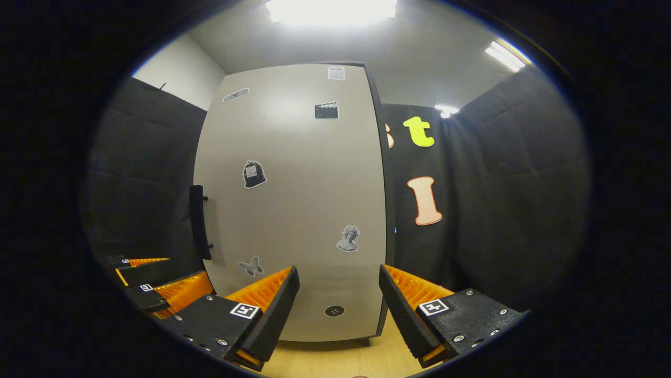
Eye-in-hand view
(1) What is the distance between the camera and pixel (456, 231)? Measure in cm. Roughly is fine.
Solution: Roughly 76 cm.
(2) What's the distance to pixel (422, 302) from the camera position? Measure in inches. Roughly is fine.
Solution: Roughly 3 in.
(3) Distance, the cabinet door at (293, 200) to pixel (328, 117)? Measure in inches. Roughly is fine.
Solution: Roughly 7 in.
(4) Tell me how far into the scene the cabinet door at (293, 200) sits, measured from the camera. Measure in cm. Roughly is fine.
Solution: Roughly 24 cm.
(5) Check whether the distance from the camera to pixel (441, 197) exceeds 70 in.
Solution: No.
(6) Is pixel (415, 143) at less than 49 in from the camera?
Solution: Yes.
